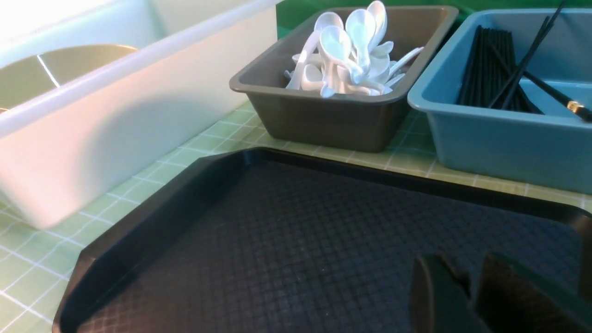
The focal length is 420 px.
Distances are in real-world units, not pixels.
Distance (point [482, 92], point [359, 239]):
24.5cm.
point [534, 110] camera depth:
46.2cm.
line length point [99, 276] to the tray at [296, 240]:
18.7cm.
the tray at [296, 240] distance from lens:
41.6cm.
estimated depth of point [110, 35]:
80.3cm.
